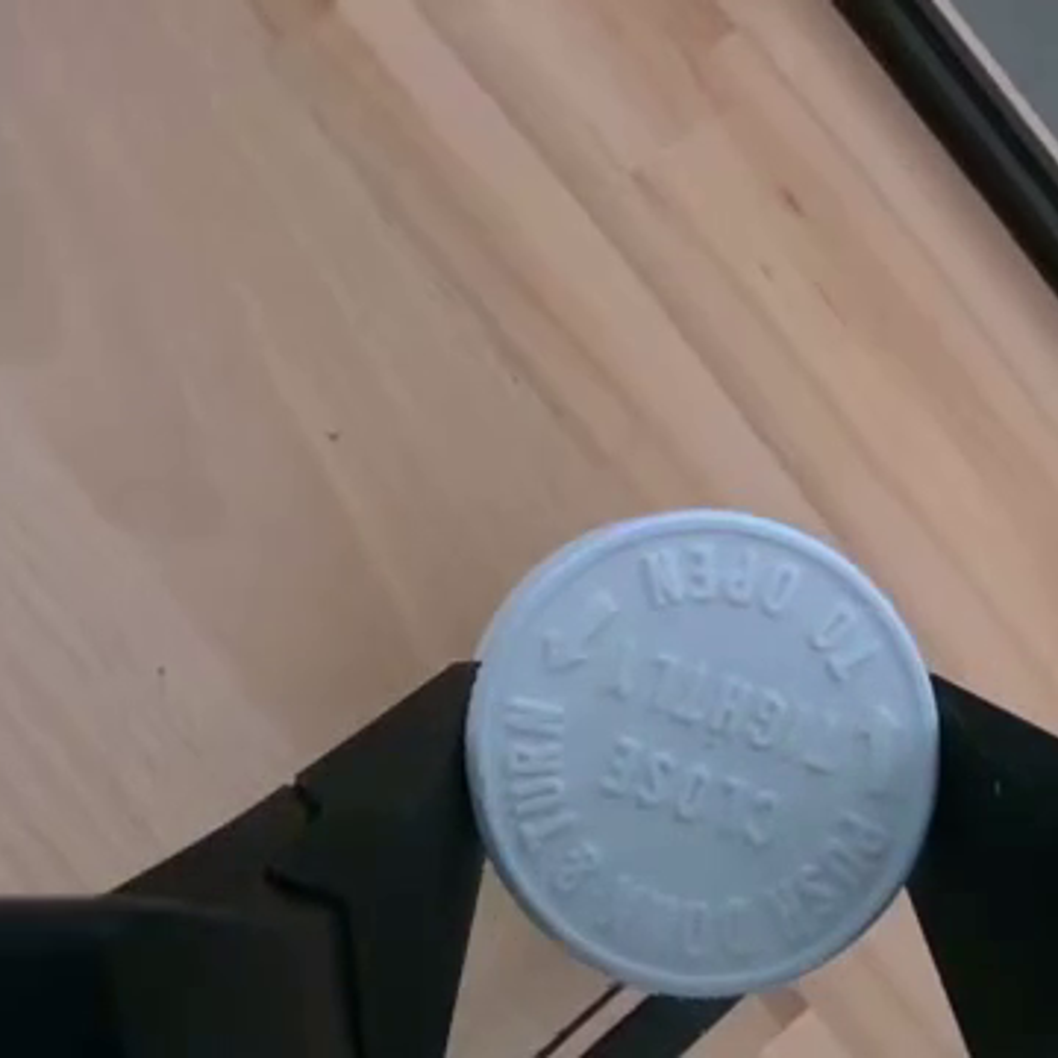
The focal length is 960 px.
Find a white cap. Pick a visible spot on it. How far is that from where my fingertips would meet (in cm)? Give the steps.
Where the fingertips would meet: at (695, 697), depth ≈ 10.9 cm
White cap: at (706, 709), depth ≈ 8.1 cm
Ahead = object depth − fingertip depth = 8.1 − 10.9 = -2.8 cm
Right of the fingertips ≈ -0.2 cm
Down from the fingertips ≈ -0.4 cm
Total distance = √(ahead² + right² + down²) = √((-2.8)² + (-0.2)² + (-0.4)²) = 2.8 cm
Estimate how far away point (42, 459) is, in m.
0.18
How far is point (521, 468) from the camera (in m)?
0.34
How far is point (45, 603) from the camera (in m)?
0.17
